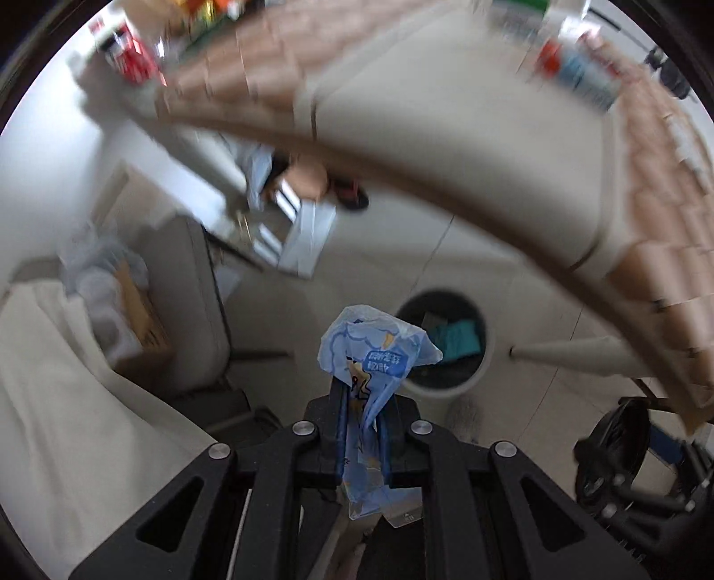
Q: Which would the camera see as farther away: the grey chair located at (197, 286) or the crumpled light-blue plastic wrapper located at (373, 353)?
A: grey chair
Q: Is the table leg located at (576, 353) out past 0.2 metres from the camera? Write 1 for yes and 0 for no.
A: 1
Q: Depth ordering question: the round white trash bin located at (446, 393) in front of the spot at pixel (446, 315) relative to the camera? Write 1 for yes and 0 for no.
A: 1
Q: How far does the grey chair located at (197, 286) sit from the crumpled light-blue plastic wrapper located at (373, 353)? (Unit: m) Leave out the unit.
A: 0.509
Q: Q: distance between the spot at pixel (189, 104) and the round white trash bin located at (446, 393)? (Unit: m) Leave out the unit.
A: 0.674
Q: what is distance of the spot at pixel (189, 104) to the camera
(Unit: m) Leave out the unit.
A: 0.215
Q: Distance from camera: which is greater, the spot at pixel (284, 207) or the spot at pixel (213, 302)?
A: spot at pixel (284, 207)
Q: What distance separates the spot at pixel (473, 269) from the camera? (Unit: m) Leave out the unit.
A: 0.856
